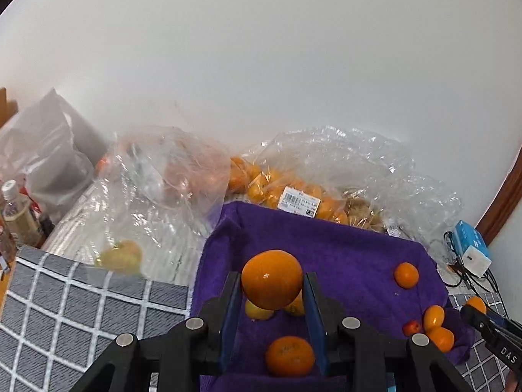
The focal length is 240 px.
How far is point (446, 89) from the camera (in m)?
0.320
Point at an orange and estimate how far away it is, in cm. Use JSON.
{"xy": [272, 277], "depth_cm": 10.7}
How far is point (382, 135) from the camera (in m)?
0.394
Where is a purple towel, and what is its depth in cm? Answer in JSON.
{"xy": [355, 263], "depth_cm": 31.6}
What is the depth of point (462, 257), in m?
0.410
